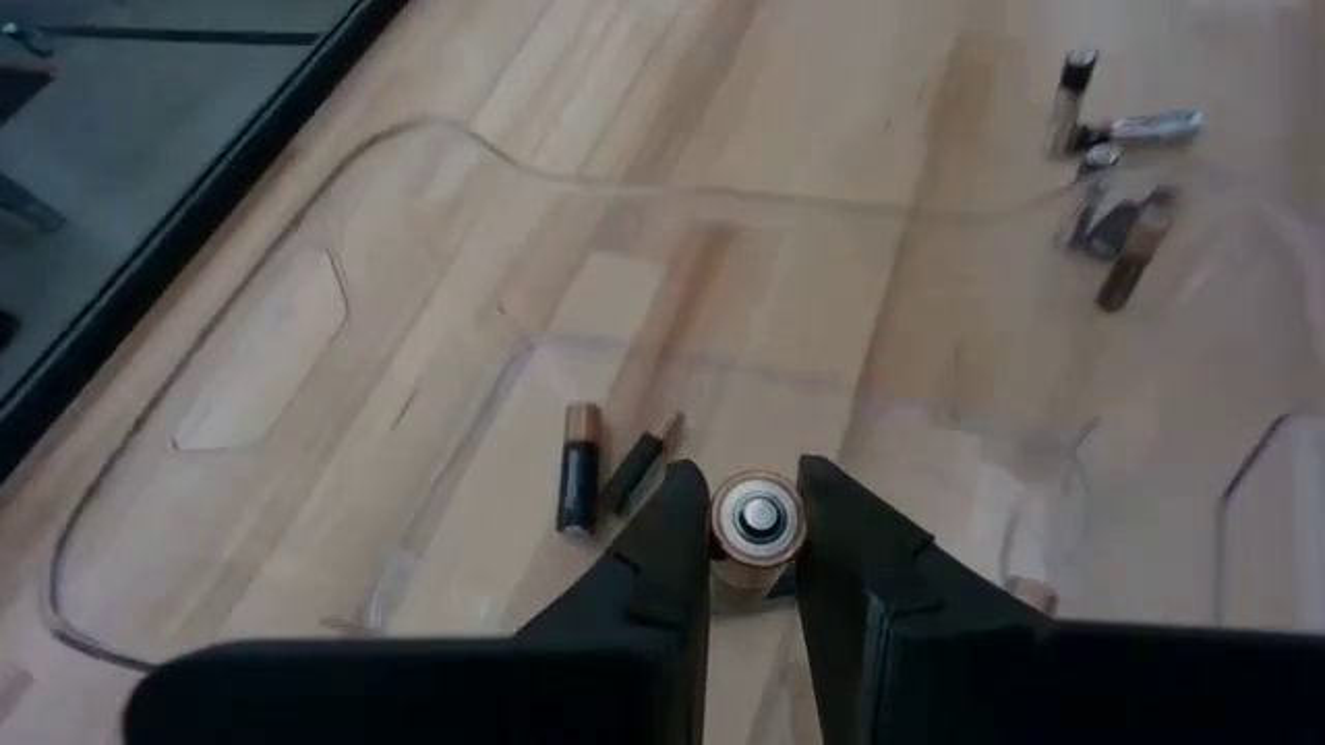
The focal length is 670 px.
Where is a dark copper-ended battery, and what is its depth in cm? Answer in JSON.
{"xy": [576, 489], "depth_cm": 23.8}
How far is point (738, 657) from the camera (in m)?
0.211
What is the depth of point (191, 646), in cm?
26.2
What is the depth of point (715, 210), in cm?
31.0
